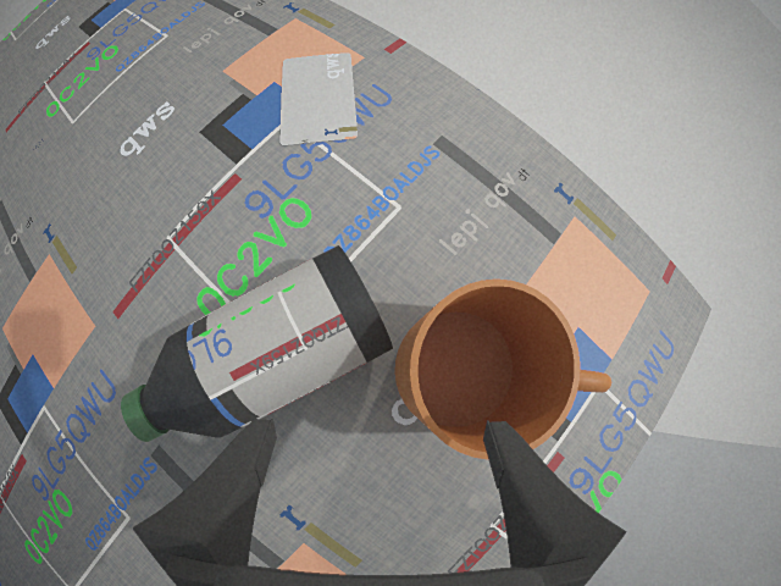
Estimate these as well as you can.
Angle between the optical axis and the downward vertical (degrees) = 11°
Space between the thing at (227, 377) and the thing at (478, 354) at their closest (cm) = 0.5 cm
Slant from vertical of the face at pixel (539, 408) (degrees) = 0°
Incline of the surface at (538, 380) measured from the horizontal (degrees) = 90°
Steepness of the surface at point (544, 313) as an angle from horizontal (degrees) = 89°
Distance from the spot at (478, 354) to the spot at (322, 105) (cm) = 20.2 cm
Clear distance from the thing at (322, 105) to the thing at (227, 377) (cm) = 9.2 cm
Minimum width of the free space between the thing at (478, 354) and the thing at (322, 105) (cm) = 12.9 cm
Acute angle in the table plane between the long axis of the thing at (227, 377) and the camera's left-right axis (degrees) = 29°
